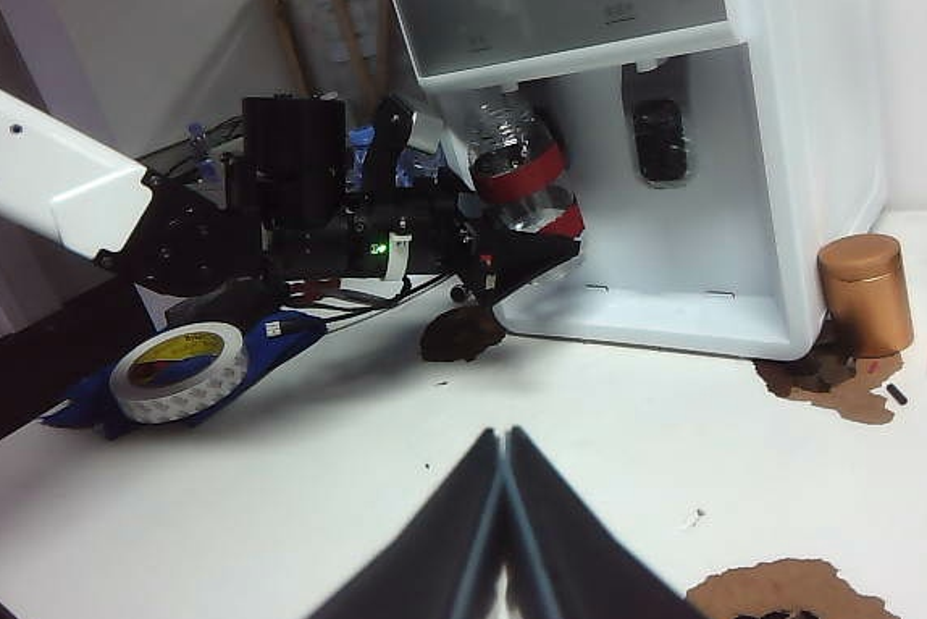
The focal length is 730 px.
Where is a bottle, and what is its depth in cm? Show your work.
Pixel: (517, 162)
Endpoints: (495, 90), (537, 232)
Size in the image = √((537 - 495)² + (232 - 90)²) = 148 px
Real size ≈ 10.5 cm
Distance from the camera = focal length · real size / size in the image = 730 · 10.5 / 148 = 51.8 cm
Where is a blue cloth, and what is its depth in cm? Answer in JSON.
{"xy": [89, 408], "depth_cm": 70.8}
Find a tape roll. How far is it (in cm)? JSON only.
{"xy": [151, 396], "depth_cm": 63.6}
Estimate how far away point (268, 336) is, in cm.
72.5
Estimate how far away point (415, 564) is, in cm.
7.2
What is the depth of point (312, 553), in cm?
44.9
